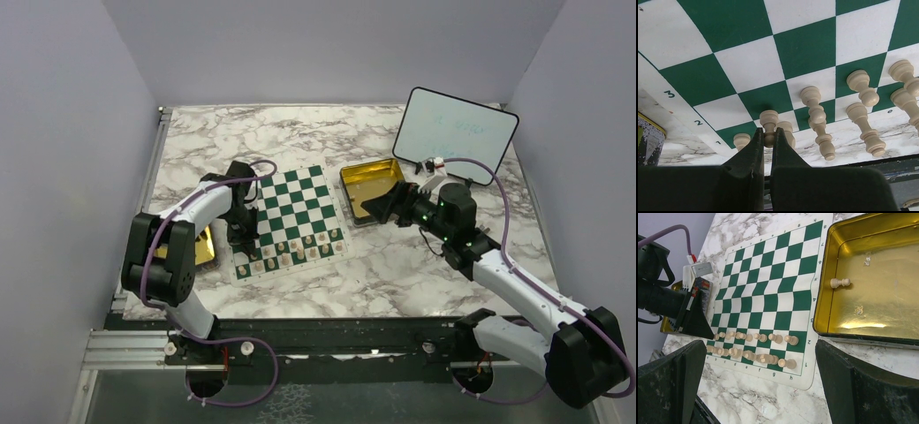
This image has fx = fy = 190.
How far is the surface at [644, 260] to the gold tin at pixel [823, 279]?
296 mm
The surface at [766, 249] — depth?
451 mm
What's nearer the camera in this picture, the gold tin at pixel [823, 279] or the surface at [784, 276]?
the gold tin at pixel [823, 279]
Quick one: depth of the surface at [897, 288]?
260 mm
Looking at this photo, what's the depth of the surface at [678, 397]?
99 mm
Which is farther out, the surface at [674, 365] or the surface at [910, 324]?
the surface at [910, 324]
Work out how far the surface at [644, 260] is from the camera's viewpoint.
306 mm
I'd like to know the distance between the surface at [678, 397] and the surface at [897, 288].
278 mm
